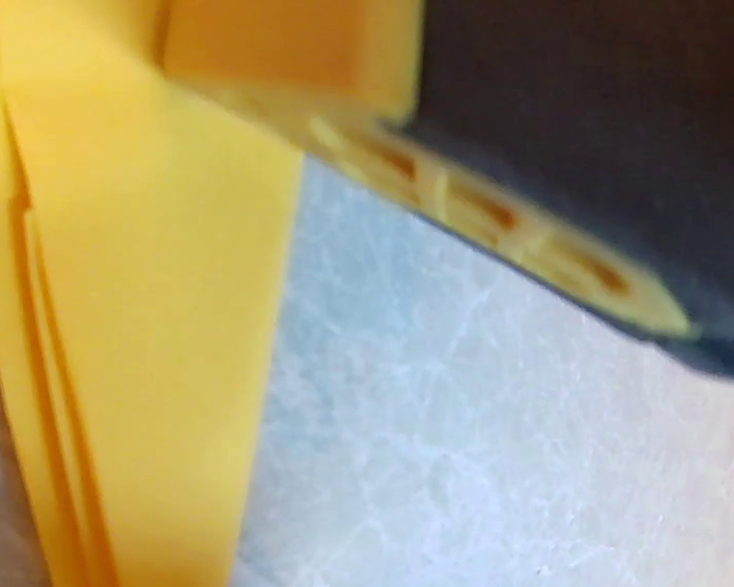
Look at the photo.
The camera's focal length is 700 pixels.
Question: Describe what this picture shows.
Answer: A close, blurry view shows a folded yellow item and a dark object with a yellow, hollow-looking strip along its edge, over a pale veined surface.

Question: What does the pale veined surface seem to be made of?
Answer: Marble or something marble-like

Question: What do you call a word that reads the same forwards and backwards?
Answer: A palindrome

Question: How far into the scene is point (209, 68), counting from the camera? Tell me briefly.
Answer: The camera is 6.7 cm from point (209, 68).

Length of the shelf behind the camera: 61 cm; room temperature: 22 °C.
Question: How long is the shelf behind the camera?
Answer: 61 cm

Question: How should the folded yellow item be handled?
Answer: Hold it gently by its outer edges so the folds aren't crushed.

